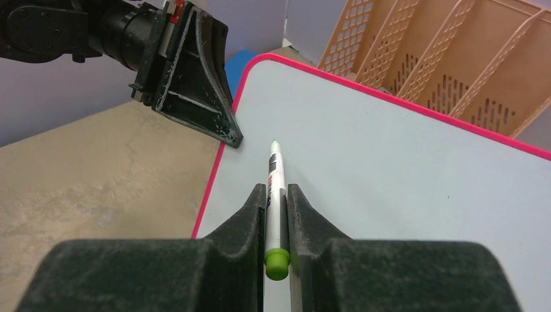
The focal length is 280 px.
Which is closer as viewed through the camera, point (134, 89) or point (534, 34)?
point (134, 89)

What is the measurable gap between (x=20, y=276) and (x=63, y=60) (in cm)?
34.1

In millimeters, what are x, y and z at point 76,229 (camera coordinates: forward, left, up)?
(399, 291, -98)

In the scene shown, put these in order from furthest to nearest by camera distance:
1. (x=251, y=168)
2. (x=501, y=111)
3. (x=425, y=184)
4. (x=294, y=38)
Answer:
1. (x=294, y=38)
2. (x=501, y=111)
3. (x=251, y=168)
4. (x=425, y=184)

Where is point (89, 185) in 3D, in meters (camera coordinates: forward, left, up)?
(0.445, 0.304, -0.039)

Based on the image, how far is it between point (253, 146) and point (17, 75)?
0.45 meters

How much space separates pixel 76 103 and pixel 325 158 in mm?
522

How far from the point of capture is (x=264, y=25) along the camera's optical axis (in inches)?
28.55

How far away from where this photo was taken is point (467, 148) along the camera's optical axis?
21.7 centimetres

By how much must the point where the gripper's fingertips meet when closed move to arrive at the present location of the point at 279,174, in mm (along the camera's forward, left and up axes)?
(19, -1, 7)

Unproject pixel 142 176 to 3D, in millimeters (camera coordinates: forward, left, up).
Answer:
(465, 229, -26)

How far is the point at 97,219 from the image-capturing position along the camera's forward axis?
1.348 ft

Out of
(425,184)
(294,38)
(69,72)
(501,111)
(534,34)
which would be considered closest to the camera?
(425,184)

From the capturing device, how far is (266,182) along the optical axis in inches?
10.37

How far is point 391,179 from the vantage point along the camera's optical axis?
0.771ft

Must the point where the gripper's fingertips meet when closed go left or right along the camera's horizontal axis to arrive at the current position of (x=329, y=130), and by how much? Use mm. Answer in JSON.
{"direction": "right", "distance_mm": 44}

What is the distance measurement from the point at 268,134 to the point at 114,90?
458 mm

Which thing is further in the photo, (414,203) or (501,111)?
(501,111)

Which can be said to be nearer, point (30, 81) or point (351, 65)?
point (30, 81)

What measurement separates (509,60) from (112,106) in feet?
2.33

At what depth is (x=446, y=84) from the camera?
1.652 feet

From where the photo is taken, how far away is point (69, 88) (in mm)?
506

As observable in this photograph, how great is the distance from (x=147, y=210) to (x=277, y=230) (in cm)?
37.6

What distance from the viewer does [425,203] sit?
230 mm

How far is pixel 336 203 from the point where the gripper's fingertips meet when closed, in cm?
11.5

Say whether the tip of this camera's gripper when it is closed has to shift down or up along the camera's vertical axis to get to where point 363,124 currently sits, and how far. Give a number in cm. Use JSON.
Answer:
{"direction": "up", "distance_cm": 4.6}

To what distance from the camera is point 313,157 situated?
9.88 inches
